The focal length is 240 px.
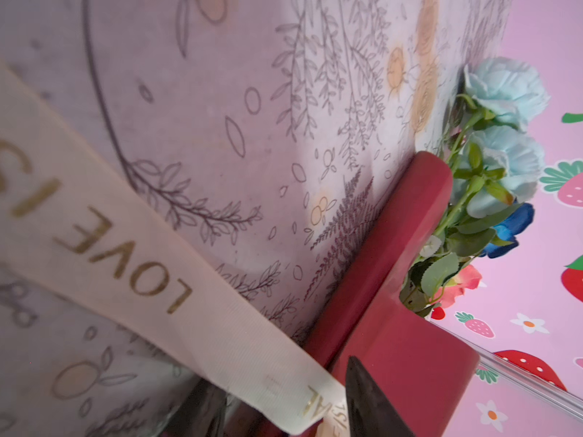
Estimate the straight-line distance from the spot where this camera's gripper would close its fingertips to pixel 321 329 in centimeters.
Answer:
4.7

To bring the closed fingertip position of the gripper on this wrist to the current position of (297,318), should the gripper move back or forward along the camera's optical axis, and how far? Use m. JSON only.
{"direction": "forward", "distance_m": 0.037}

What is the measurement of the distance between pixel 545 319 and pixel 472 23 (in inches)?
24.34

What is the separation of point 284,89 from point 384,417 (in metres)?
0.093

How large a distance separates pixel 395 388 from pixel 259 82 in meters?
0.189

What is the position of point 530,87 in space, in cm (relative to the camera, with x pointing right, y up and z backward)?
(17.9, 9.1, -19.0)

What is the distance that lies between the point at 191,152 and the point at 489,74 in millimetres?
243

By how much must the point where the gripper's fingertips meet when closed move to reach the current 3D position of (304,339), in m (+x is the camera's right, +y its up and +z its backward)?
(0.010, -0.012, -0.049)

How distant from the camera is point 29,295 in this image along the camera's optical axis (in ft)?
0.152

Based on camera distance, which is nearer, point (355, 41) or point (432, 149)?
point (355, 41)

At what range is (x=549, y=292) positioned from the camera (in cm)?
48.6

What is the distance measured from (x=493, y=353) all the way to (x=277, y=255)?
2.948 feet

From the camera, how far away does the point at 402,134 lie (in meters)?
0.162

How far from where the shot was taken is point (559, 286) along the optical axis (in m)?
0.467

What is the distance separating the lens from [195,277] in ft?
0.234

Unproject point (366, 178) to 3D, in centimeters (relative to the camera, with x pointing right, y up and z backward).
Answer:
(4.3, 2.1, -14.2)

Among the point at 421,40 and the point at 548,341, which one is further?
the point at 548,341

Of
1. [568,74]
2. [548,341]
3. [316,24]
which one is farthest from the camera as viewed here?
[548,341]

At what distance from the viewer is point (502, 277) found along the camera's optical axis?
1.738 feet

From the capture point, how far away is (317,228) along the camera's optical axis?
0.386 feet

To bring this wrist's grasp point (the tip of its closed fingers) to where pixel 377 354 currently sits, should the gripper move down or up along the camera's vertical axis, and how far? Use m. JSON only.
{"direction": "down", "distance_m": 0.033}

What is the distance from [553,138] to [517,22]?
0.156 metres

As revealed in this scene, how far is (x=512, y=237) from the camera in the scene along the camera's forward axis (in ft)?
0.805

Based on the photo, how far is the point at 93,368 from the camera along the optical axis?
59mm

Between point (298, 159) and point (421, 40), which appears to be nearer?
point (298, 159)

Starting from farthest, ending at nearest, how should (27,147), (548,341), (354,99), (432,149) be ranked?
(548,341) > (432,149) > (354,99) > (27,147)

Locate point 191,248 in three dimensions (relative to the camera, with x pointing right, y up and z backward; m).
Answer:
(-0.029, -0.008, -0.070)
